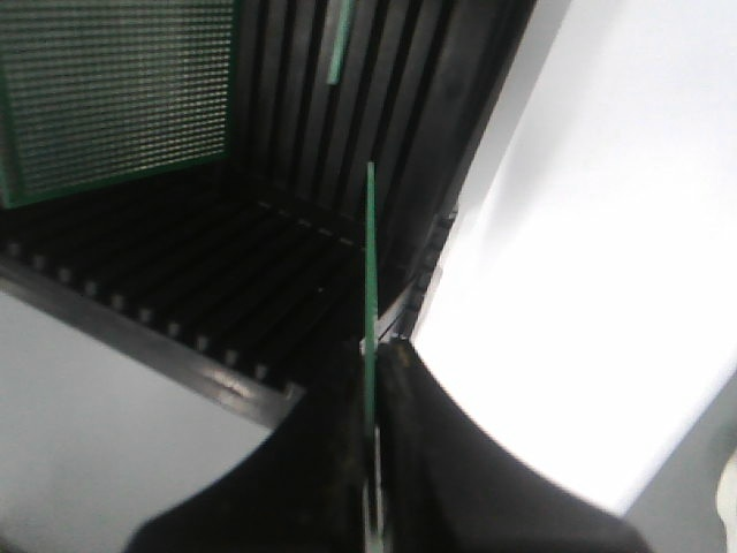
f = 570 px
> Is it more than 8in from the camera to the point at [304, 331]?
No.
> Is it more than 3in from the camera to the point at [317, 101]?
Yes.
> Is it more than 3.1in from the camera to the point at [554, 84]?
Yes.
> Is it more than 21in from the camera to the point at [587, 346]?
No.
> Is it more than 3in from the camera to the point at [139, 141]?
Yes.
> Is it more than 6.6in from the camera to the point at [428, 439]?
No.
